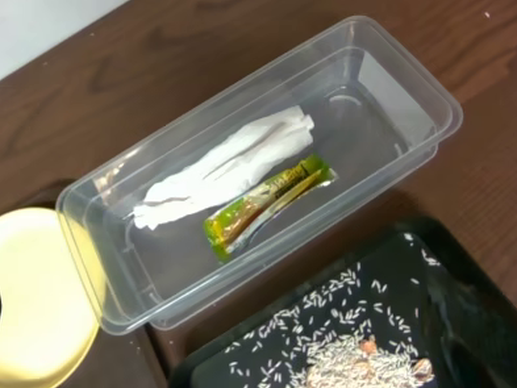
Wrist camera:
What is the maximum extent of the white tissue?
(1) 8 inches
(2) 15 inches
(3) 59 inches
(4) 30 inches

1

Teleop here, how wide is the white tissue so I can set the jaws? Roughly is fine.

2 inches

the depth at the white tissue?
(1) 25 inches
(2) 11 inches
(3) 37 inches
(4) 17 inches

4

